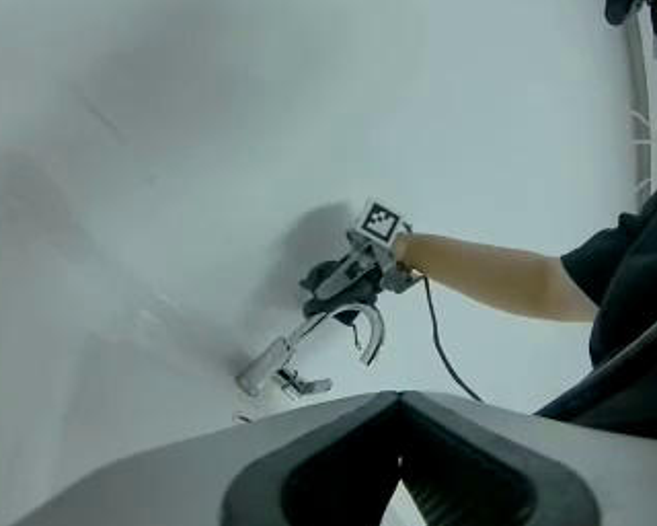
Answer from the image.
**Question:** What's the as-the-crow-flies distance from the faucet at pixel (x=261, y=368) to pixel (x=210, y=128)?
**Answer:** 410 mm.

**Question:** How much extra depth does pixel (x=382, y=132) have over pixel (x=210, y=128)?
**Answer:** 102 mm.

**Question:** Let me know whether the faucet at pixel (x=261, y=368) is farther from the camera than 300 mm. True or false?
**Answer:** True.

